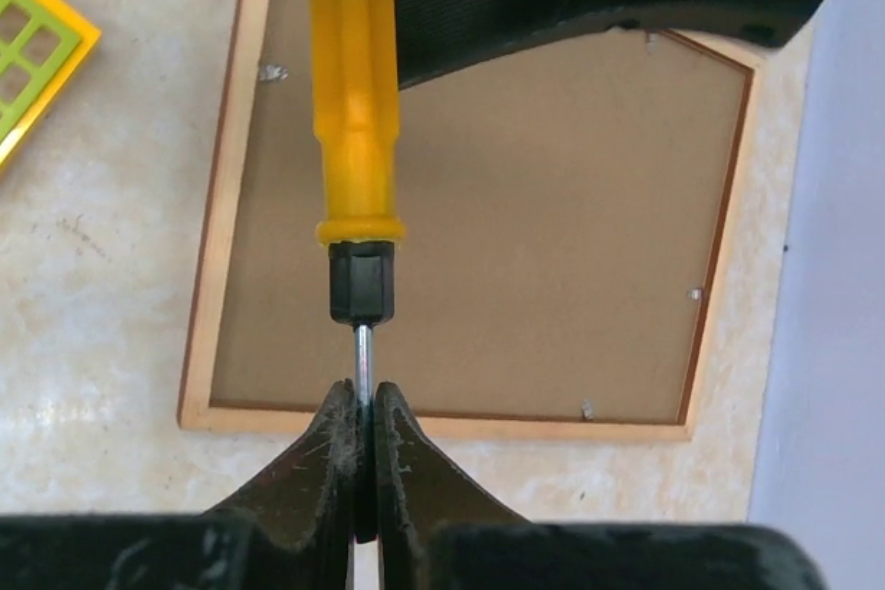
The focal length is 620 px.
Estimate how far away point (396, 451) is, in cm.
9.8
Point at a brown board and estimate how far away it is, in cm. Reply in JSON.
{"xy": [570, 140], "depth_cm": 45.1}
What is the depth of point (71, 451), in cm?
34.0
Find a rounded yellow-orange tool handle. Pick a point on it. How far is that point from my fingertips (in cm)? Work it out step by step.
Where the fingertips would meet: pixel (369, 395), depth ≈ 14.9 cm
Rounded yellow-orange tool handle: pixel (366, 71), depth ≈ 12.1 cm
Ahead = object depth − fingertip depth = 12.1 − 14.9 = -2.8 cm
Right of the fingertips ≈ 0.0 cm
Down from the fingertips ≈ -6.7 cm
Total distance = √(ahead² + right² + down²) = √((-2.8)² + 0.0² + (-6.7)²) = 7.3 cm
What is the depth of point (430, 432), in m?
0.429
